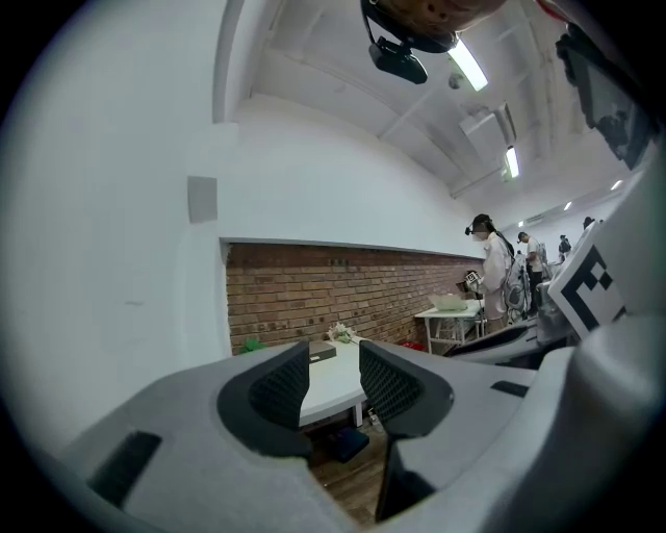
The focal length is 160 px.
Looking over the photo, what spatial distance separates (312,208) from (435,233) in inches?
69.56

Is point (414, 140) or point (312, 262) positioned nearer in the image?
point (312, 262)

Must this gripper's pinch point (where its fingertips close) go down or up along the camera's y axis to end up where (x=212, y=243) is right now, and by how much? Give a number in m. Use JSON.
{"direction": "up", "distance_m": 0.170}

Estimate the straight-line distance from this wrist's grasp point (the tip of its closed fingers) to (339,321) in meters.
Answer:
1.063

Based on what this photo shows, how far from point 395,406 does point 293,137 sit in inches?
65.71

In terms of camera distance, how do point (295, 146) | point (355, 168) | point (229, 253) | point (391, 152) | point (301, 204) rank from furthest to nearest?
point (391, 152) > point (355, 168) > point (295, 146) > point (301, 204) > point (229, 253)

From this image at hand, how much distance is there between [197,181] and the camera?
21.72 inches

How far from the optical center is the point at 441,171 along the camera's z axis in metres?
2.651

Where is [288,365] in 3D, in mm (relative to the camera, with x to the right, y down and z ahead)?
(-27, 60, 83)

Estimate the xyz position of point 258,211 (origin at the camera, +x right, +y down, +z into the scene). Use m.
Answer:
(-0.450, -0.329, 0.868)

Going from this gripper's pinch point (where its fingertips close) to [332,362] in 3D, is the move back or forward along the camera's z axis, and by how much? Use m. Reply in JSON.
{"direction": "forward", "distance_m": 0.546}

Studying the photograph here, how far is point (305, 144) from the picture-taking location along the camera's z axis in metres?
1.186

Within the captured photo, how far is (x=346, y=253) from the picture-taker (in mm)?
1292

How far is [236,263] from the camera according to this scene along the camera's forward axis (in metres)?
0.886

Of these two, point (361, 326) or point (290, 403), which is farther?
point (361, 326)

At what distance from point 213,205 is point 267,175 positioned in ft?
1.502

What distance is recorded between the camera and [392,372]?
73mm

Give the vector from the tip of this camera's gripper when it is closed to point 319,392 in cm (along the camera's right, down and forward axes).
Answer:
(-5.2, 36.1, 32.2)

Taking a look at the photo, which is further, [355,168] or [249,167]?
[355,168]

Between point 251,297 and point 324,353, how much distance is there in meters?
0.541

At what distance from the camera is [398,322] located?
4.540ft

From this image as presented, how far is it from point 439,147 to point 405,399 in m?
3.548

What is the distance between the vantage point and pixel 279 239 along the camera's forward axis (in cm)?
92.0

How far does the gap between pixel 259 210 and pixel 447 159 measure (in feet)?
11.739

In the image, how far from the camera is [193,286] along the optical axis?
22.99 inches

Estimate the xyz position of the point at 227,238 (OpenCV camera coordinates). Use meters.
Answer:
(-0.592, -0.153, 0.776)

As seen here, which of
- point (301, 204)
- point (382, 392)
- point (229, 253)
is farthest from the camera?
point (301, 204)
